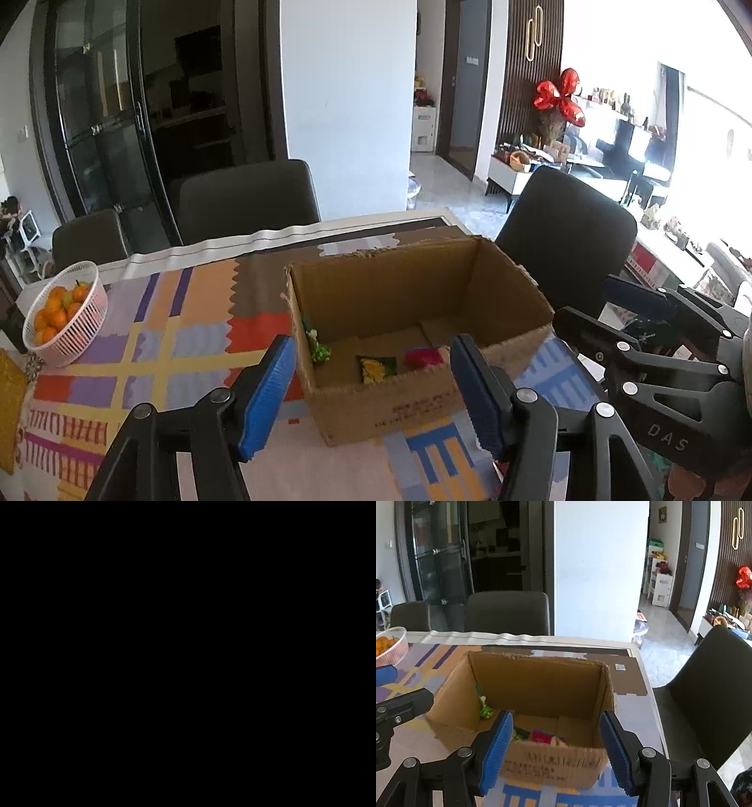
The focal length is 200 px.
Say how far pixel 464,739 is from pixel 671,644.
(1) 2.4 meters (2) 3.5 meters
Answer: (1) 2.4 meters
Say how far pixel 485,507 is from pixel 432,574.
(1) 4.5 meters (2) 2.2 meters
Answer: (2) 2.2 meters
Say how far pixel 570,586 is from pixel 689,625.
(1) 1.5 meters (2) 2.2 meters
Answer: (2) 2.2 meters
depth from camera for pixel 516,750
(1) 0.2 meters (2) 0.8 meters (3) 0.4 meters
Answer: (1) 0.2 meters
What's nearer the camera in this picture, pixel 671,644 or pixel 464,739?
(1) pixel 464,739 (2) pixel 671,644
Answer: (1) pixel 464,739
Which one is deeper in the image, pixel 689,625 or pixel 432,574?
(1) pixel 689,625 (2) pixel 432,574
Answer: (1) pixel 689,625
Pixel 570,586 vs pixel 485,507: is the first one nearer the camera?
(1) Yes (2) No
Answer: (1) Yes
